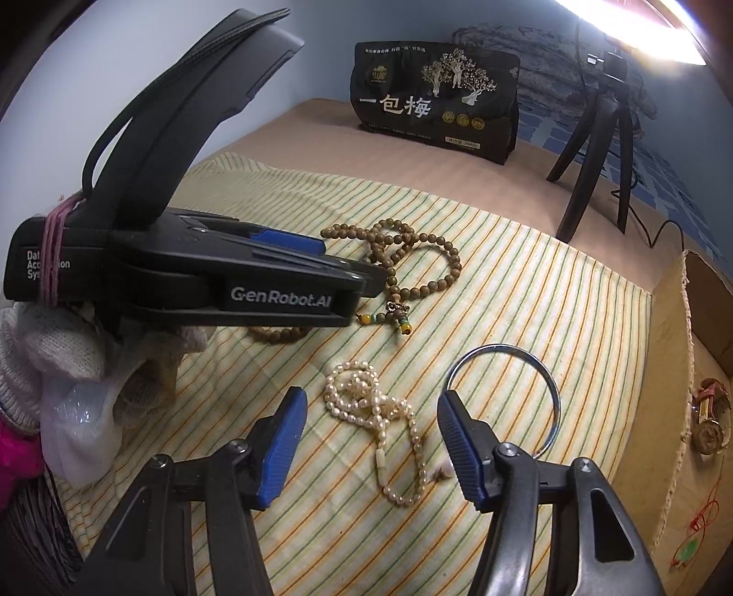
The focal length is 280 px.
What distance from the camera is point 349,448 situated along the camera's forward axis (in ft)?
0.42

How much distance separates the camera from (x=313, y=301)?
0.291 feet

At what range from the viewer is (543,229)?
21.5 centimetres

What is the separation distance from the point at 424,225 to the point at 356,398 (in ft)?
0.48

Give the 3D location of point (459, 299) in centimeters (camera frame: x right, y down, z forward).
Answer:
(5.7, -1.2, 17.2)

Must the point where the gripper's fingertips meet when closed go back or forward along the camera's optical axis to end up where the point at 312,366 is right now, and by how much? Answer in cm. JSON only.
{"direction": "forward", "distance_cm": 2.5}

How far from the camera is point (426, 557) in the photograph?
0.09 meters

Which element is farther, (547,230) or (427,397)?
(547,230)

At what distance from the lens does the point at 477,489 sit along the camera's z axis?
0.206 ft

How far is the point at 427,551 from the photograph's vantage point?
0.311 ft

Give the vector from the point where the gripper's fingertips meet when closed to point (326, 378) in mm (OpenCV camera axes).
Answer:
(-24, -4, 20)

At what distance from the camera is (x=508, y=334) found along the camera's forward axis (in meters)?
0.15

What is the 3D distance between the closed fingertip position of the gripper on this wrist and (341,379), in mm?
25

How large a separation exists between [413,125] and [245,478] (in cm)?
40.4

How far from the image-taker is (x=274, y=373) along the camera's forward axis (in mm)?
153

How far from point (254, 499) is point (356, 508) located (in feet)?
0.24

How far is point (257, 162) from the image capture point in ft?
1.05

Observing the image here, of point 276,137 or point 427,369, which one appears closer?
point 427,369

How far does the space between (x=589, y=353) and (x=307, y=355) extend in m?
0.18

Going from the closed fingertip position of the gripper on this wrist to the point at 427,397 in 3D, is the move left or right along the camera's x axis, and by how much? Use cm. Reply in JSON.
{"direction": "right", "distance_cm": 2.9}

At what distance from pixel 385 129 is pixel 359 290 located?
0.37m

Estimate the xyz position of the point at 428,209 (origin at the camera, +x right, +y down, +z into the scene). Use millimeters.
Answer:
(51, -94, 226)

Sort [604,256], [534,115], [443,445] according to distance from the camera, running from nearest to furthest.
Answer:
[443,445] < [604,256] < [534,115]

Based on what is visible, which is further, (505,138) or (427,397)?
(505,138)

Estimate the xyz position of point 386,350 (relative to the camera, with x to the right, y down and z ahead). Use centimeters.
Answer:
(1.0, 1.7, 15.6)

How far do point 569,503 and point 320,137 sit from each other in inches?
18.31

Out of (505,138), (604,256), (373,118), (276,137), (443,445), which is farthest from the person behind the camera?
(276,137)
